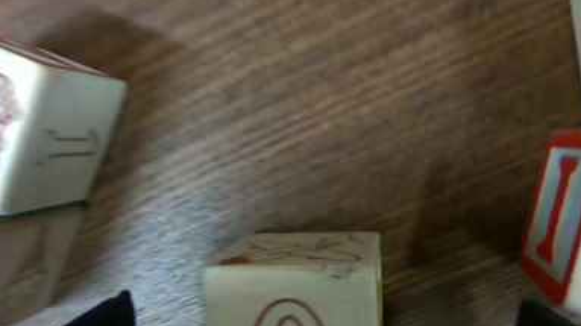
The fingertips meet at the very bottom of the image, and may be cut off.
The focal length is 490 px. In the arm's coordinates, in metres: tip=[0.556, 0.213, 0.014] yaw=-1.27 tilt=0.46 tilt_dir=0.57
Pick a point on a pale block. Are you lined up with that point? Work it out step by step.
Pale block: at (292, 282)
Where the gripper would land: (321, 323)
Offset right in the image ≈ -0.003 m
Offset up in the image ≈ 0.013 m
Image right, in the arm's axes = (cos(yaw), sin(yaw)) = (cos(-1.27), sin(-1.27)) = (0.296, -0.955)
Image up, in the arm's axes = (-sin(yaw), cos(yaw)) = (0.955, 0.296)
Move = offset right * image right + offset up * image up = -0.003 * (0.296, -0.955) + 0.013 * (0.955, 0.296) = (0.012, 0.007) m
New position = tip + move = (0.556, 0.213) + (0.012, 0.007) = (0.568, 0.220) m
Distance to move = sqrt(0.012^2 + 0.007^2) = 0.014 m
Lined up (within 0.02 m)? 0.014 < 0.02, so yes
